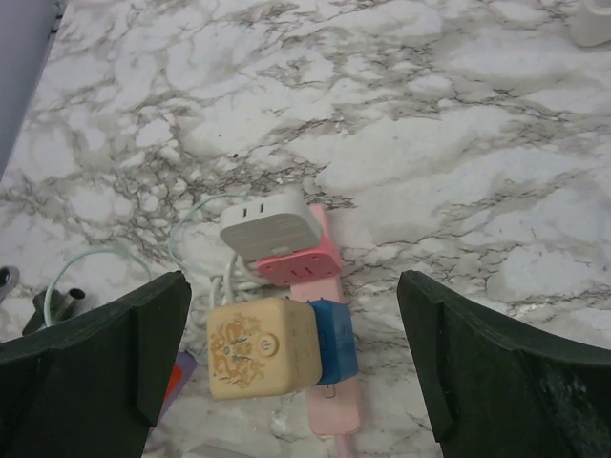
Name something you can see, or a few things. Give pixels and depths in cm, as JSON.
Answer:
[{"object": "beige plug", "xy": [263, 346], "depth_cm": 21.9}]

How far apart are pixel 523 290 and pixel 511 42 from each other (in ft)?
0.806

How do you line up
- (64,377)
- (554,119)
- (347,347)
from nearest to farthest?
1. (64,377)
2. (347,347)
3. (554,119)

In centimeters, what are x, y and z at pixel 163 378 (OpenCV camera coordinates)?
(-4.8, 4.9, 12.4)

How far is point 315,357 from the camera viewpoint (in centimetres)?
24.9

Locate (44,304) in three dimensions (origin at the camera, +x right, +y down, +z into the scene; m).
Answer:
(-0.314, 0.088, 0.441)

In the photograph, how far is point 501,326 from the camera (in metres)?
0.087

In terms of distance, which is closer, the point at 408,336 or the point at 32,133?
the point at 408,336

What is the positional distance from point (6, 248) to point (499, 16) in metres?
0.688

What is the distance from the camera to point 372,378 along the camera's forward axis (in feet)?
1.094

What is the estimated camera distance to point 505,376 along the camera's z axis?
0.070 m

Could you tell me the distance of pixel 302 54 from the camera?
44.7 cm

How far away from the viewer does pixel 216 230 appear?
0.423 meters

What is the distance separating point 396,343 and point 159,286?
0.260 m

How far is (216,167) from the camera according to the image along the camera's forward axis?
0.445 metres

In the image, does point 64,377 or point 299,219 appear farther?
point 299,219

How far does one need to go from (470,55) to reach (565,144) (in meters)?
0.130

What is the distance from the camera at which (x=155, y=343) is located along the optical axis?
0.117m
